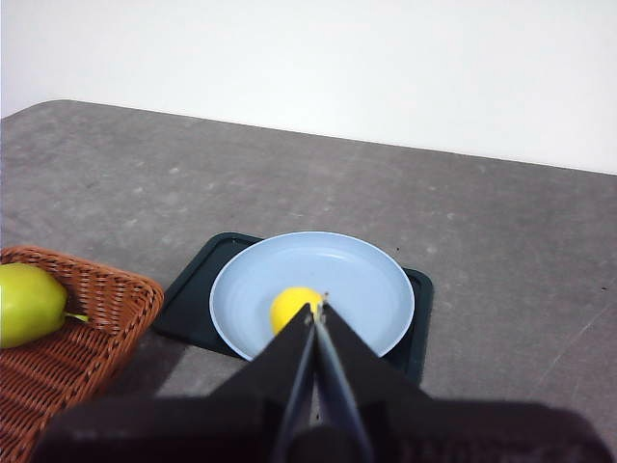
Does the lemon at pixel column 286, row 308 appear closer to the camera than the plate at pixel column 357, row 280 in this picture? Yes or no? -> Yes.
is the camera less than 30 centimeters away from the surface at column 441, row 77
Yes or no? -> No.
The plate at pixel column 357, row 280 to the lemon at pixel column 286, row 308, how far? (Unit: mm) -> 117 millimeters.
